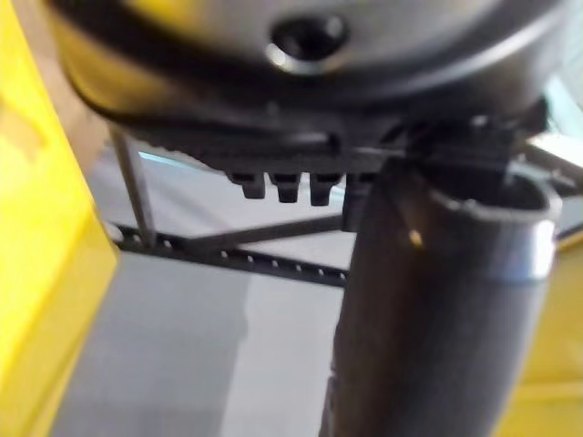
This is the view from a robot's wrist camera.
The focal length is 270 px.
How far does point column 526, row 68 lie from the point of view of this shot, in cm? 4.3 cm.
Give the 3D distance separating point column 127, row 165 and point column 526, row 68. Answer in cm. 41.1 cm.
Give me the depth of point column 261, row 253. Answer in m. 0.630 m.
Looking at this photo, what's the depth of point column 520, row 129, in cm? 5.0 cm.
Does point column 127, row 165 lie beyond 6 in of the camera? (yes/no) Yes.
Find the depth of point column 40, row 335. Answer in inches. 12.5 in.
